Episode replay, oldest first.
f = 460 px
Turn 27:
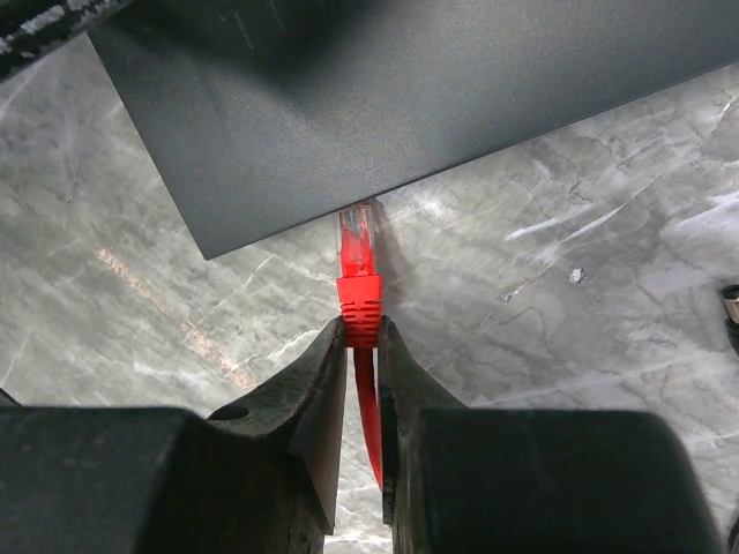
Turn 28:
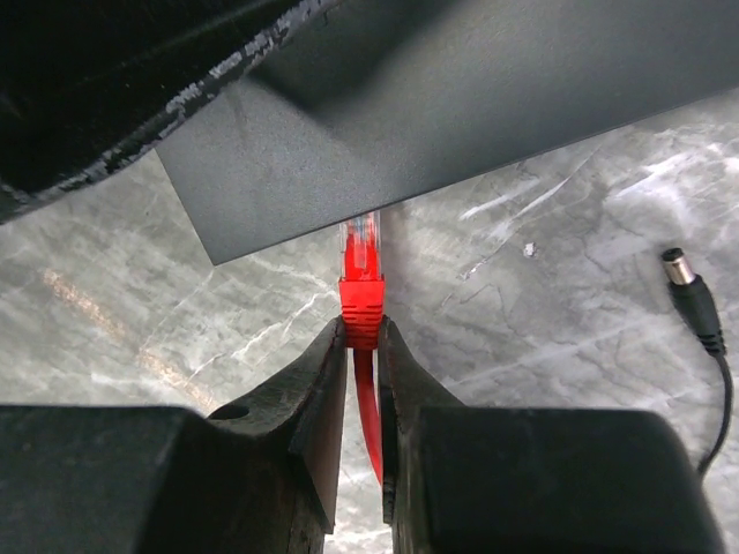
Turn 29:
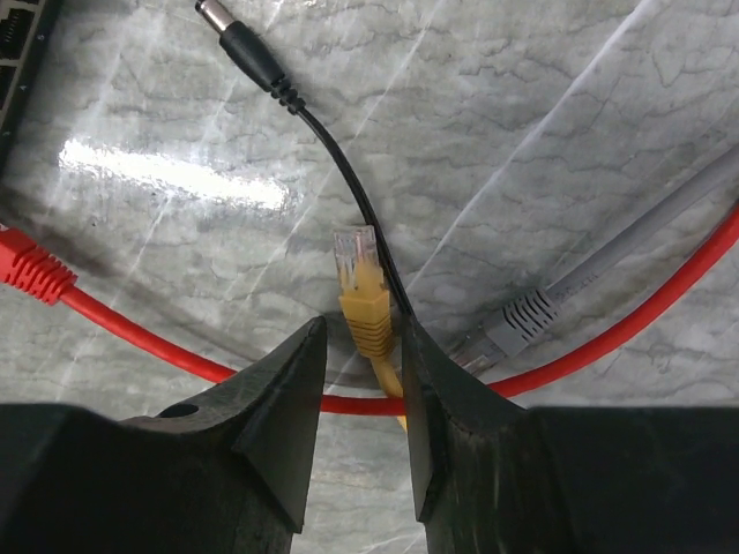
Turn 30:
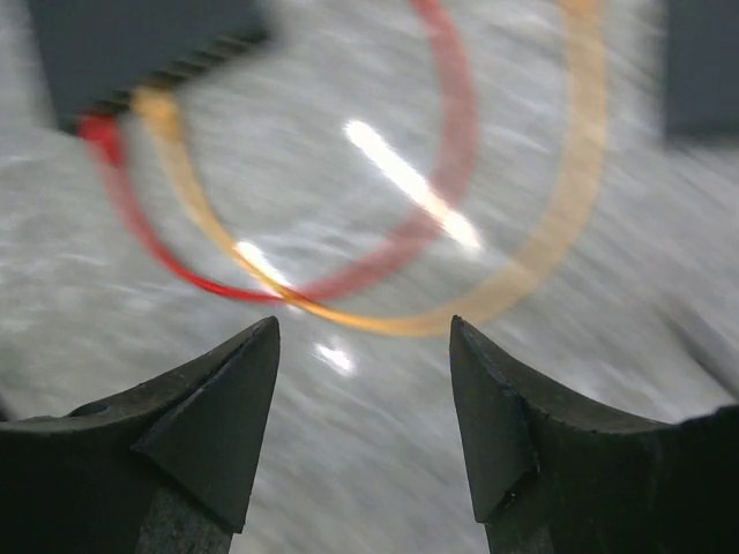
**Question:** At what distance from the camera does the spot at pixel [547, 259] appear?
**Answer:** 24.8 centimeters

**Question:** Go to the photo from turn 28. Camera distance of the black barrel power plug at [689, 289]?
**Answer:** 12.6 centimeters

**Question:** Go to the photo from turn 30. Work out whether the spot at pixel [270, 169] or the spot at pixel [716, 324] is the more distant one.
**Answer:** the spot at pixel [270, 169]

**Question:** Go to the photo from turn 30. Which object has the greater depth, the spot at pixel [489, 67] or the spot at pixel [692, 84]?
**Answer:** the spot at pixel [489, 67]

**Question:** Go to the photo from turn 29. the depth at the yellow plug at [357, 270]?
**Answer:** 13.3 centimeters

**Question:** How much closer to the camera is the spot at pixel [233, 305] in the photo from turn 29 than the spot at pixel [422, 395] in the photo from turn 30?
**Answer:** 10.7 centimeters

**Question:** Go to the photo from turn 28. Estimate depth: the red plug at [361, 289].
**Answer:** 13.5 centimeters

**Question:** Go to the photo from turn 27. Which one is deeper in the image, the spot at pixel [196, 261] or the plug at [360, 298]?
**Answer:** the spot at pixel [196, 261]

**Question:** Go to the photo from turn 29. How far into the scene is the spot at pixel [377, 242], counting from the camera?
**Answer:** 13.7 centimeters

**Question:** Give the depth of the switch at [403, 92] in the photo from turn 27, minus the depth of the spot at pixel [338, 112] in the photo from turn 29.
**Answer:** -2.3 centimeters

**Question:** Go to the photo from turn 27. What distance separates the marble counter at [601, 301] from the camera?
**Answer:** 13.2 centimeters

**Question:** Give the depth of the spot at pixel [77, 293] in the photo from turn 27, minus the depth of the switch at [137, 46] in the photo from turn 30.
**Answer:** -8.1 centimeters

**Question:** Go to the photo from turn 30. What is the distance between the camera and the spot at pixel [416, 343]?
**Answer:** 25.9 centimeters

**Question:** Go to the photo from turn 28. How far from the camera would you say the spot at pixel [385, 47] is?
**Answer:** 10.6 centimeters

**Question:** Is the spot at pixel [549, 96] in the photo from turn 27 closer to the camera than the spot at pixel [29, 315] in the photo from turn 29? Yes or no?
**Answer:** yes

